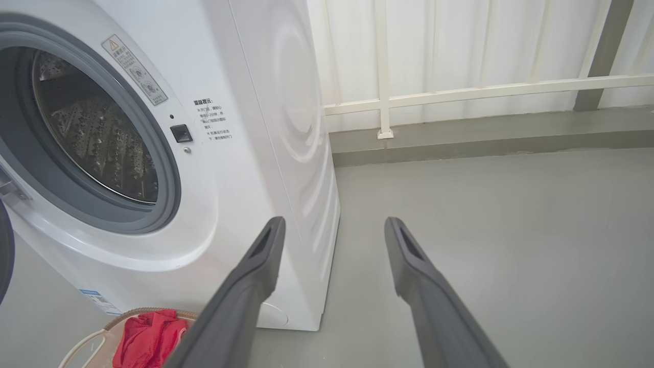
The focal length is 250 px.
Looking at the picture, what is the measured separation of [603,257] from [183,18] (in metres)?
0.947

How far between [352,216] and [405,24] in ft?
2.718

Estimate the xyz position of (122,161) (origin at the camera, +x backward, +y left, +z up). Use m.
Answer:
(-0.661, 0.549, 0.119)

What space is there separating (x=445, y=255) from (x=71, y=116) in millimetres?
980

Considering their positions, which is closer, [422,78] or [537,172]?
[537,172]

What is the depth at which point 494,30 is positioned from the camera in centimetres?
96.3

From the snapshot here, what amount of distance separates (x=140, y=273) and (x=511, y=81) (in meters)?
1.470

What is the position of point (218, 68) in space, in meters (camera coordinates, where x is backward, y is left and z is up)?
(-0.248, 0.107, 0.137)

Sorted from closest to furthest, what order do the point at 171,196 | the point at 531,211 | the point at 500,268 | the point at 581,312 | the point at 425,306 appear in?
the point at 425,306, the point at 171,196, the point at 581,312, the point at 500,268, the point at 531,211

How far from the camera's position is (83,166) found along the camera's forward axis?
49.9 centimetres

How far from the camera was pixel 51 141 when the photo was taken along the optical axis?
1.468ft

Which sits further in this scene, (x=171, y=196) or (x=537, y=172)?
(x=537, y=172)

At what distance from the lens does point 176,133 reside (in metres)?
0.316

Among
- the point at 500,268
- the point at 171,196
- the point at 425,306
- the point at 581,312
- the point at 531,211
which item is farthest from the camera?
the point at 531,211

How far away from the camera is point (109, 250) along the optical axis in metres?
0.493

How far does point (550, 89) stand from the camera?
1.030 meters

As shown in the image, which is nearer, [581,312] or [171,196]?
[171,196]

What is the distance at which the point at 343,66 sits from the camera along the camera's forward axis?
3.733 ft

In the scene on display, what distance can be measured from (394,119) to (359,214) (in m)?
0.668

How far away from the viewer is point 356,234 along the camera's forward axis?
80.8 cm

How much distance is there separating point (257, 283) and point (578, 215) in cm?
99.6

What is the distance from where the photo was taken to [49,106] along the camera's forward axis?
47.6 cm

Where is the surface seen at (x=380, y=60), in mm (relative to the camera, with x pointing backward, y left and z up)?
(-1034, -225, 606)
